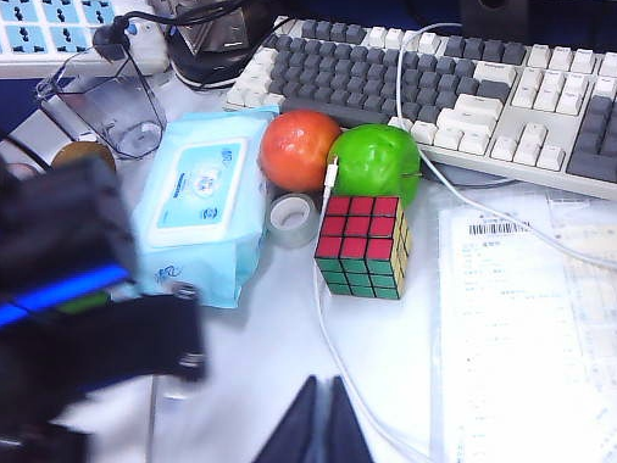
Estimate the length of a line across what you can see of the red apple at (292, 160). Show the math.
Actual size ≈ 7.7 cm
Edge pixels: (282, 190), (310, 109)
Apparent size = √((310 − 282)² + (190 − 109)²) = 86 px
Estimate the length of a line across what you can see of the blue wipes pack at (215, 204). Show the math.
Actual size ≈ 11.8 cm
Edge pixels: (141, 198), (266, 209)
Apparent size = √((266 − 141)² + (209 − 198)²) = 125 px
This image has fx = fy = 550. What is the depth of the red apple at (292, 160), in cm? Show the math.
Distance from the camera = focal length × actual size / apparent size = 550 × 7.7 / 86 = 49.2 cm
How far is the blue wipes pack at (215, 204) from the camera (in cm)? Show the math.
Distance from the camera = focal length × actual size / apparent size = 550 × 11.8 / 125 = 51.9 cm
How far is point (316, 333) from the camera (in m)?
0.432
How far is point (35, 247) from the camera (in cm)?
22.9
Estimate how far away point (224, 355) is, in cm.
43.5
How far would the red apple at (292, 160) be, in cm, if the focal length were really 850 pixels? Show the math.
Distance from the camera = focal length × actual size / apparent size = 850 × 7.7 / 86 = 76.1 cm
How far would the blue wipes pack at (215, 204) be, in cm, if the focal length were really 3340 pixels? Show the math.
Distance from the camera = focal length × actual size / apparent size = 3340 × 11.8 / 125 = 315.3 cm
